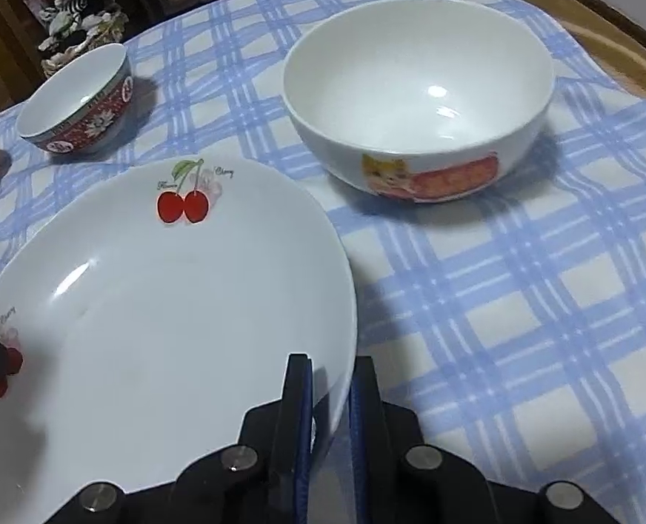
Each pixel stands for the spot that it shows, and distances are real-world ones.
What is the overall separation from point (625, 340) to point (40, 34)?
1615 mm

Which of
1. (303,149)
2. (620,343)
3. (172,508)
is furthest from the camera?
(303,149)

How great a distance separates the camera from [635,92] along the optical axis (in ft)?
0.858

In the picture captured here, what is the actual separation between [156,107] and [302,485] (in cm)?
33.7

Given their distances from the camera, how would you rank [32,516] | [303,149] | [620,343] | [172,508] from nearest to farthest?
[172,508] < [32,516] < [620,343] < [303,149]

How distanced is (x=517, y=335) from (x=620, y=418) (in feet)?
0.196

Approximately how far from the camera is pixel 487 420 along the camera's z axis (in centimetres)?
16.5

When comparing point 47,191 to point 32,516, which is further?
point 47,191

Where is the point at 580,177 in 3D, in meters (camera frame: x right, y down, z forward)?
(0.140, -0.045, 0.218)

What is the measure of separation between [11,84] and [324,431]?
1599 millimetres

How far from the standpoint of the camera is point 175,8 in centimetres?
140.0

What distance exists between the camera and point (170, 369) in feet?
0.530

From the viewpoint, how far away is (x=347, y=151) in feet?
0.593

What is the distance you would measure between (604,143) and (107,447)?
11.69 inches

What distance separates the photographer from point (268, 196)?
0.172 m

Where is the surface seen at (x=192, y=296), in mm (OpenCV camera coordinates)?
(-52, 14, 179)

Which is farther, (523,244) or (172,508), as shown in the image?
(523,244)

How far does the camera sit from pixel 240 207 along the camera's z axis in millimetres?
183

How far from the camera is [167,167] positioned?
196mm

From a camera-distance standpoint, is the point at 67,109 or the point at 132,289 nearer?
the point at 132,289

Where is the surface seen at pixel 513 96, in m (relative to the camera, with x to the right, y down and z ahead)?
(0.100, -0.087, 0.215)

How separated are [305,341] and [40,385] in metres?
0.128

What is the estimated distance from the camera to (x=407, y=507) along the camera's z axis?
0.229ft
